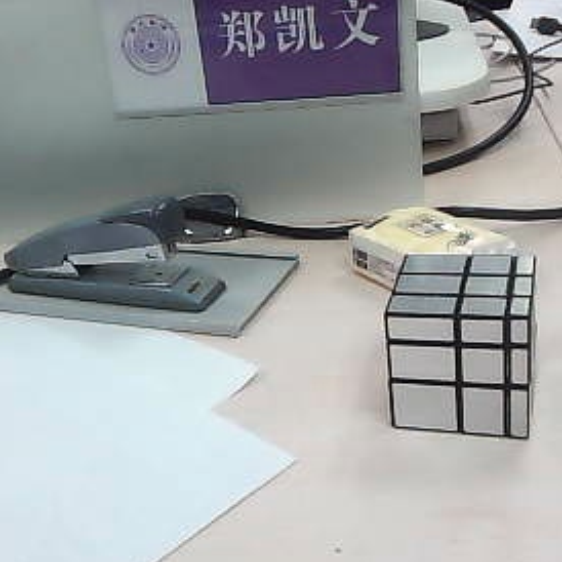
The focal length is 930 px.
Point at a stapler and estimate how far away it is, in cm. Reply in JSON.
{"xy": [113, 257], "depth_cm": 52.9}
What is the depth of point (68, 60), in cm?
58.4
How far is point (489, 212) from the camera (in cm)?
58.3
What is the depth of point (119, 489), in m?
0.389
